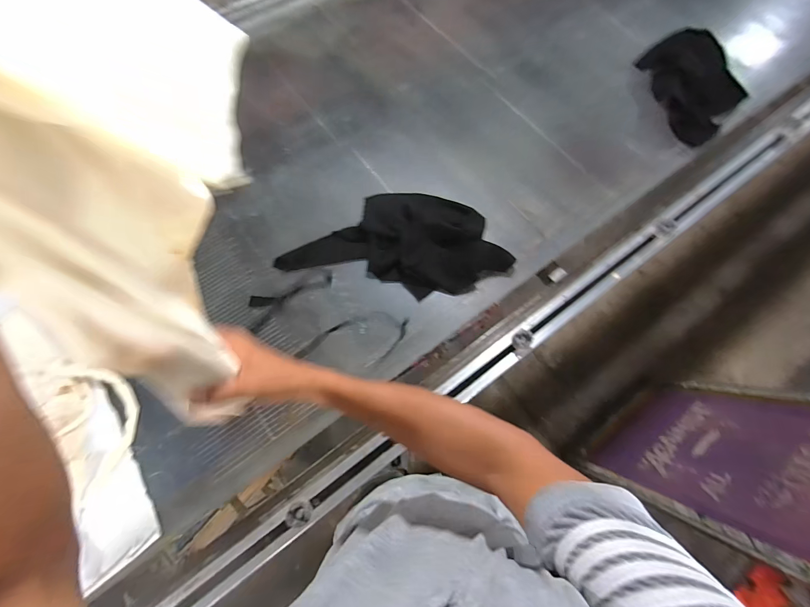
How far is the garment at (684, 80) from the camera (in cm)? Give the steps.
Edge pixels: (663, 38), (717, 133)
Actual size: about 29.9 cm
Size in the image = sqrt((717 - 663)^2 + (133 - 38)^2) = 109 px
Focal length: about 350 px
Depth = focal length * actual size / size in the image = 350 * 29.9 / 109 = 96.0 cm
